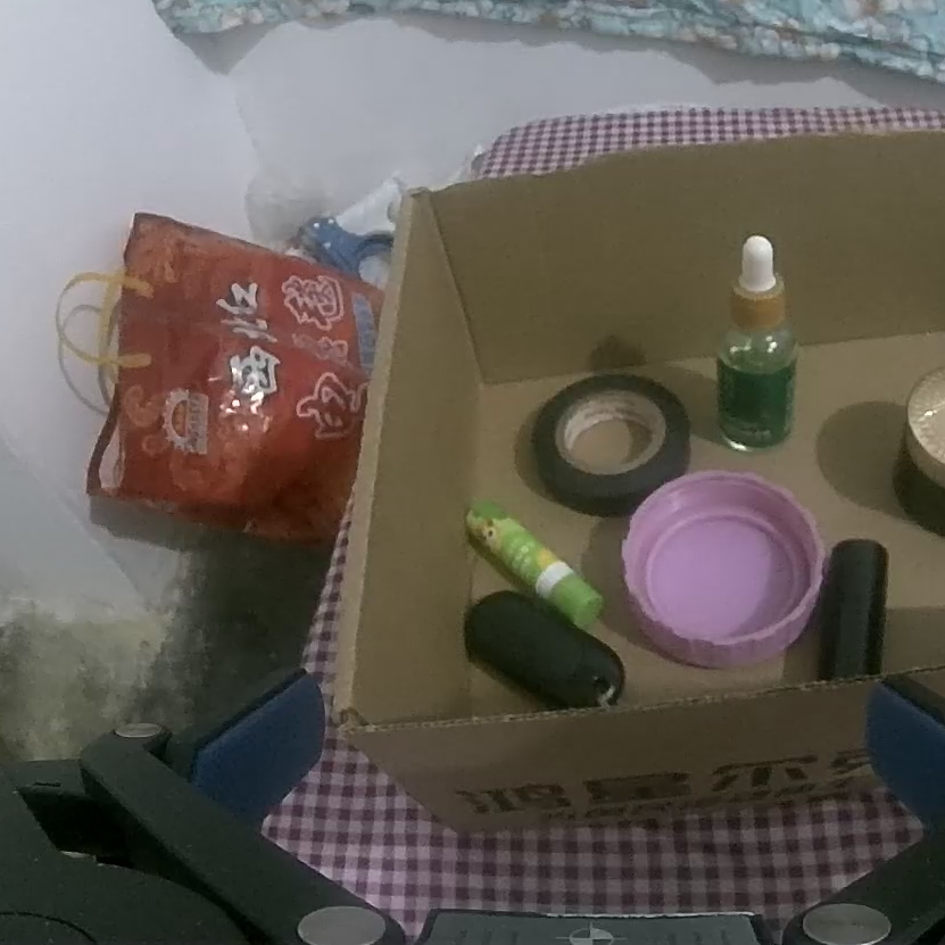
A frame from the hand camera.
Sweeping the green tube closer to the purple lid: fingers go on which side of the green tube, right or left, in the camera view?
left
If a marble started at the red bag at (229, 391) and rolled straight toward the left edge of the photo, would it cross the photo's centre line?
no
Would a robot that believes the black cylinder at (854, 626) is further left than the green tube in this view be mistaken?
yes
If the green dropper bottle at (755, 373) were stacked directly on top of the tape roll, which way would the green dropper bottle at (755, 373) have to shift sideways in the image: left or right?
left
Which half of the picture (left or right) would you mask so that the purple lid stays visible?
left
